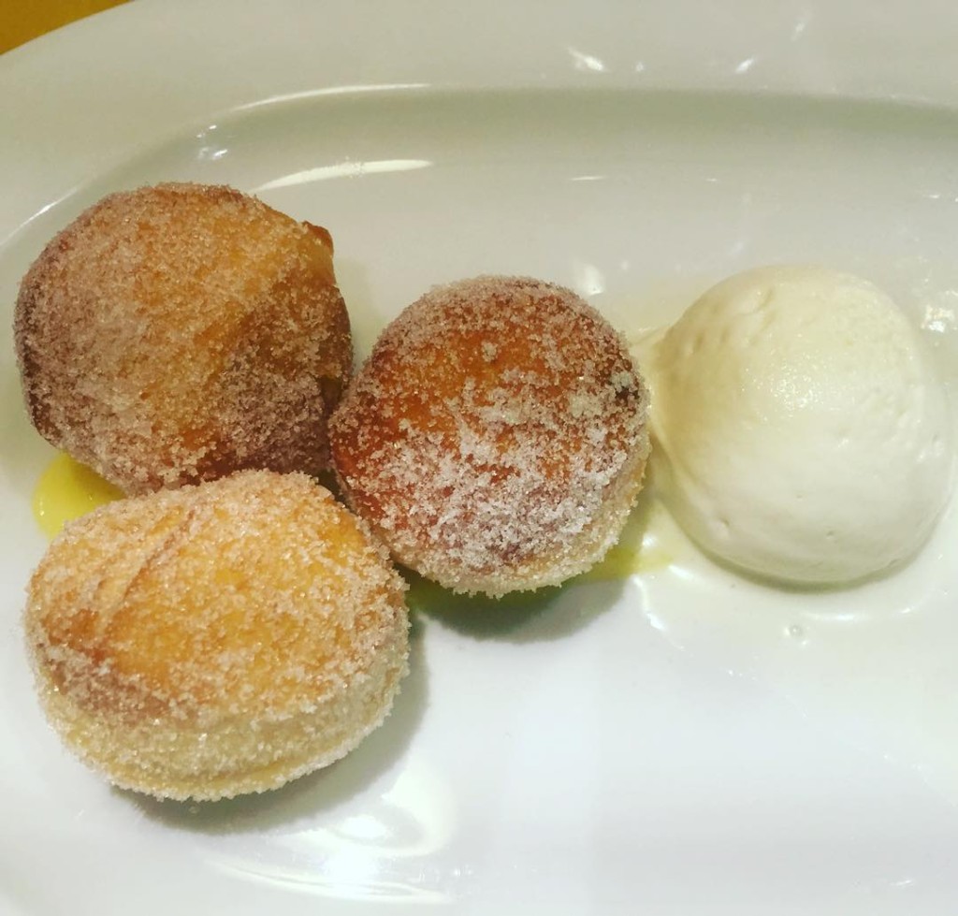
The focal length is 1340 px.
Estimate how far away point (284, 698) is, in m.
0.175
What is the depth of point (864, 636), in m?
0.214
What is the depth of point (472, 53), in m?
0.230
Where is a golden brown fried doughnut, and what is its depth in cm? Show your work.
Pixel: (217, 634)
Endpoints: (31, 658), (404, 611)
Size in pixels = √((404 - 31)² + (658 - 611)²) = 376 px
Physical size ≈ 5.0 cm
Distance from the camera = focal length · physical size / size in pixels = 1340 · 5.0 / 376 = 17.8 cm
